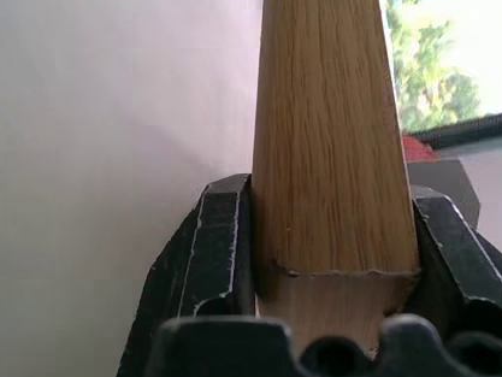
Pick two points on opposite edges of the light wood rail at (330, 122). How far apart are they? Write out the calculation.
True span ~ 2.6 cm
Edge pixels: (255, 126), (398, 119)
Span in pixels = sqrt((398 - 255)**2 + (126 - 119)**2) = 143 px
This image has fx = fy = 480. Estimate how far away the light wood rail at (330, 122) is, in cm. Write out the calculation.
Depth = focal length * true span / span in pixels = 480 * 2.6 / 143 = 8.7 cm
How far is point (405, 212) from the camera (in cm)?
7.8
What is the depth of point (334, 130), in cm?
8.3
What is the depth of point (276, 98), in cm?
8.6
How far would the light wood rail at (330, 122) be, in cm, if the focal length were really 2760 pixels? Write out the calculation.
Depth = focal length * true span / span in pixels = 2760 * 2.6 / 143 = 50.2 cm
